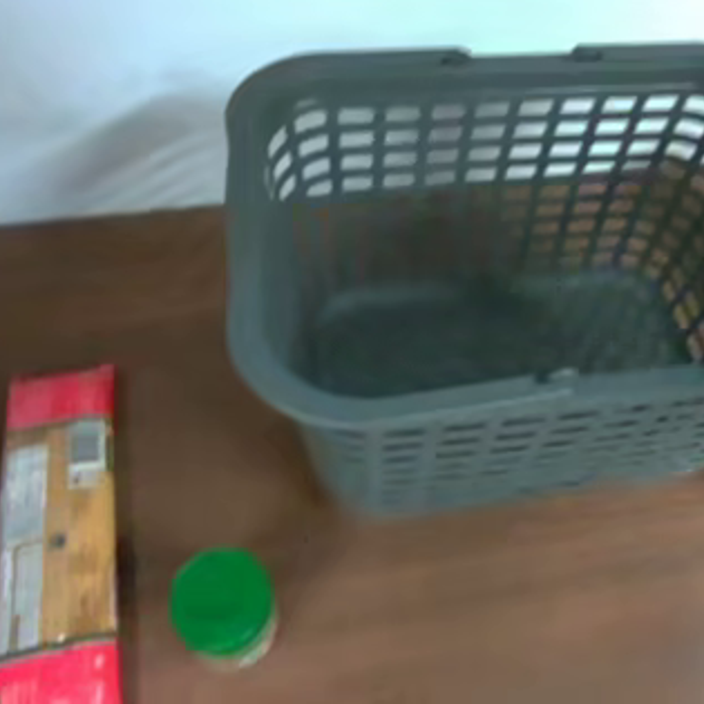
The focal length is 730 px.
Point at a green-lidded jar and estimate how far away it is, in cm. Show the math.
Location: (217, 604)
Opposite edges: (170, 607), (276, 607)
Apparent size = 276 - 170 = 106 px
True size ≈ 6.9 cm
Depth = focal length * true size / apparent size = 730 * 6.9 / 106 = 47.5 cm
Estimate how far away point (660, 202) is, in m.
0.680
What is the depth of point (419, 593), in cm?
57.7
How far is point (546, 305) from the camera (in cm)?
72.5
